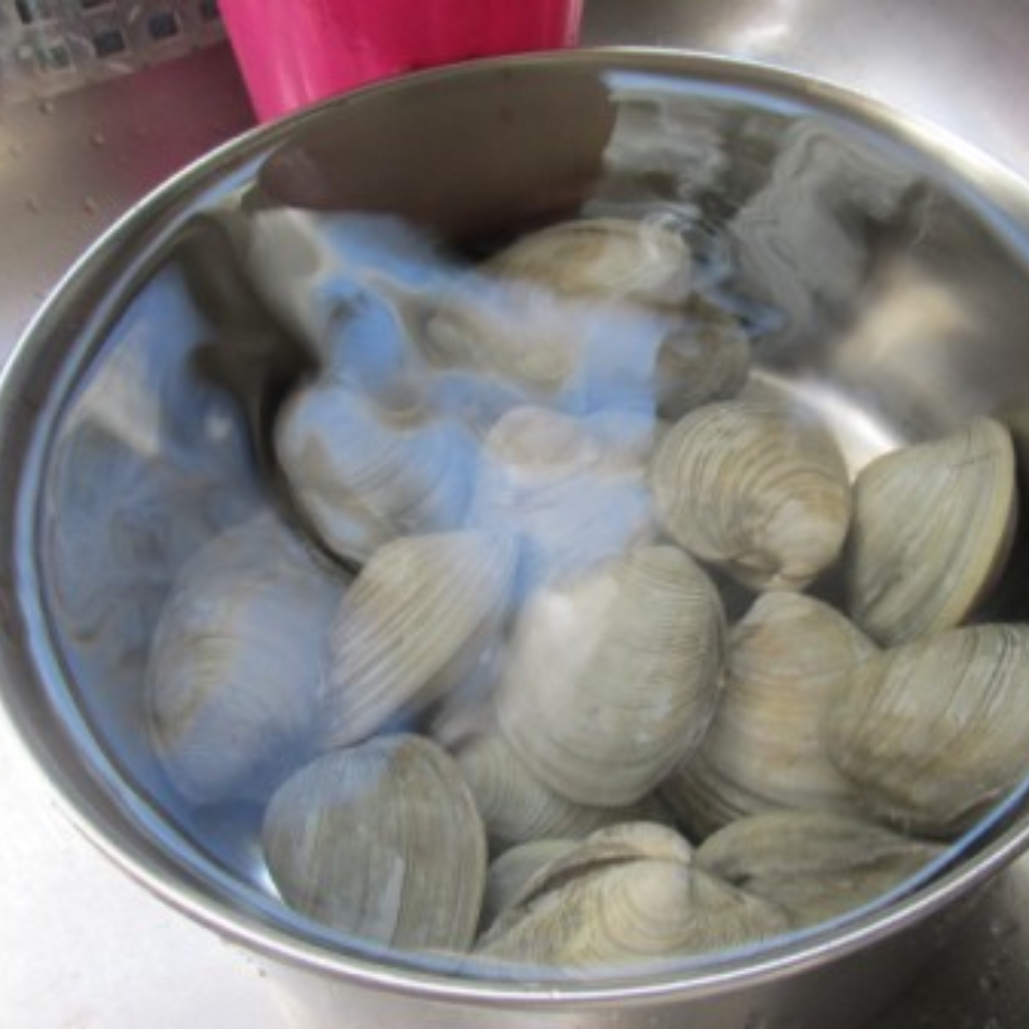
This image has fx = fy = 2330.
1. Depth to the clam shell at (630, 917), please.
That's 37.9 cm.
